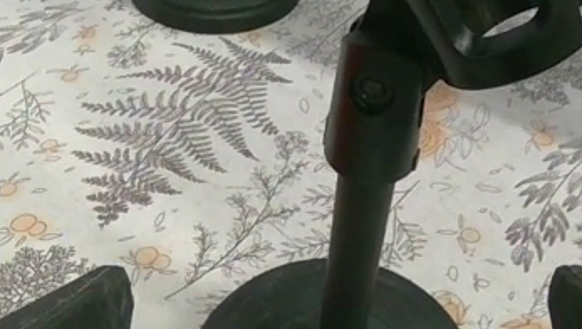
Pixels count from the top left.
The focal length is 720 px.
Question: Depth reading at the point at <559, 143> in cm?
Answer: Its depth is about 38.7 cm.

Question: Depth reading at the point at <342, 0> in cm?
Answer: Its depth is about 48.2 cm.

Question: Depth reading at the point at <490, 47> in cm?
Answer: Its depth is about 14.0 cm.

